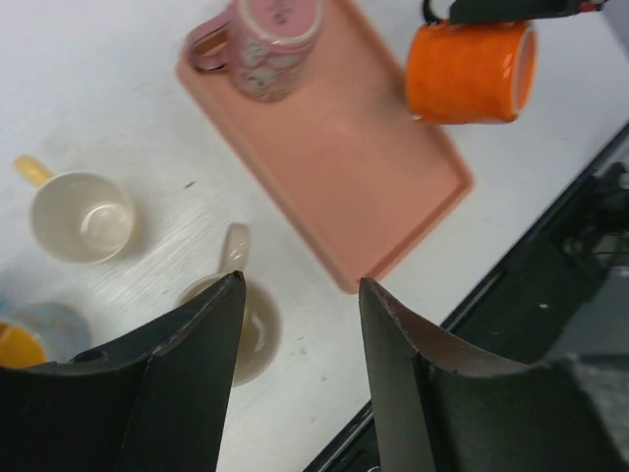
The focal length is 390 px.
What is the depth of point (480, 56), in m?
0.292
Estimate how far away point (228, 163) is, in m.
0.456
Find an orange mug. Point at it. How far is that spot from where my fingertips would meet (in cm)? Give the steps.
Where the fingertips would meet: pixel (299, 285), depth ≈ 14.9 cm
Orange mug: pixel (470, 73), depth ≈ 30.0 cm
Ahead = object depth - fingertip depth = 30.0 - 14.9 = 15.1 cm
Right of the fingertips ≈ 12.9 cm
Down from the fingertips ≈ -14.8 cm
Total distance = √(ahead² + right² + down²) = √(15.1² + 12.9² + (-14.8)²) = 24.8 cm
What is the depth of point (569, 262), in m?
0.588
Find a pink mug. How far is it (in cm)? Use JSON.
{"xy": [260, 39], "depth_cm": 34.1}
